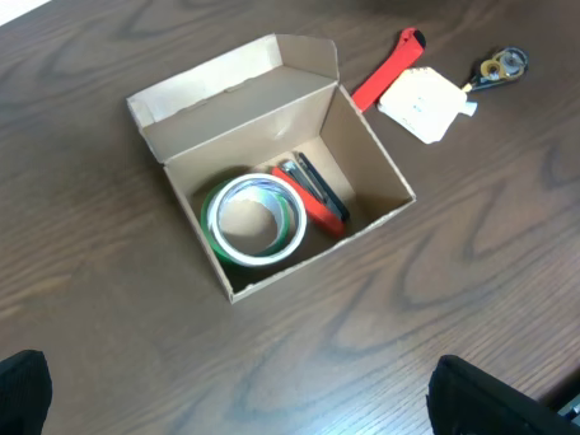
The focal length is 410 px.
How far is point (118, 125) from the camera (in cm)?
50.7
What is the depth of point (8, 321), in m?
0.45
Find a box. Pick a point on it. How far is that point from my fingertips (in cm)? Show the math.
Where the fingertips would meet: at (232, 376), depth ≈ 9.5 cm
Box: at (257, 106), depth ≈ 41.9 cm
Ahead = object depth − fingertip depth = 41.9 − 9.5 = 32.4 cm
Right of the fingertips ≈ 2.3 cm
Down from the fingertips ≈ -15.9 cm
Total distance = √(ahead² + right² + down²) = √(32.4² + 2.3² + (-15.9)²) = 36.2 cm
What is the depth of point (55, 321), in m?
0.45
